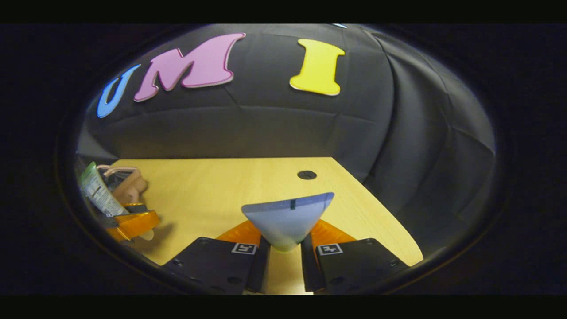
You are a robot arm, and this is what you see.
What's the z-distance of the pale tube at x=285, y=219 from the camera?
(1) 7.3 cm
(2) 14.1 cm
1

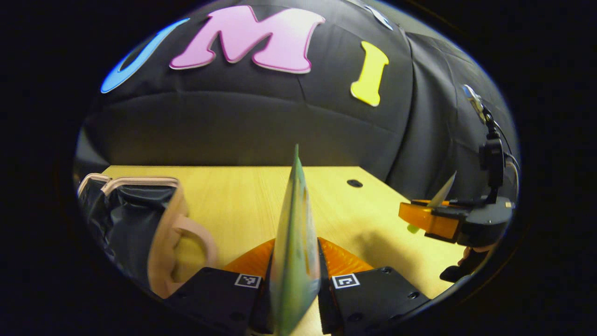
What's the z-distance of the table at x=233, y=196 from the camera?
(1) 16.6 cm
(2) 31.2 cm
2

